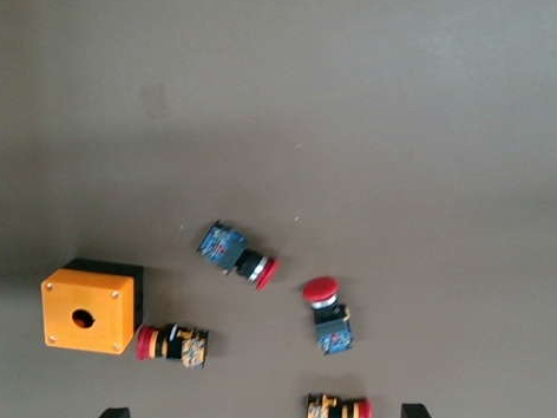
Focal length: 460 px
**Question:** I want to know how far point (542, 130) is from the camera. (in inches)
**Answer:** Depth: 17.1 in.

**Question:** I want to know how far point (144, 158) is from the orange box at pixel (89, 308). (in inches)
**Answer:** It's about 6.2 in.

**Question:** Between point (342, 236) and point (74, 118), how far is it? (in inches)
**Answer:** Roughly 11.4 in.

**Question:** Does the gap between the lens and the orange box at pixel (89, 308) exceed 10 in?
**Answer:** yes

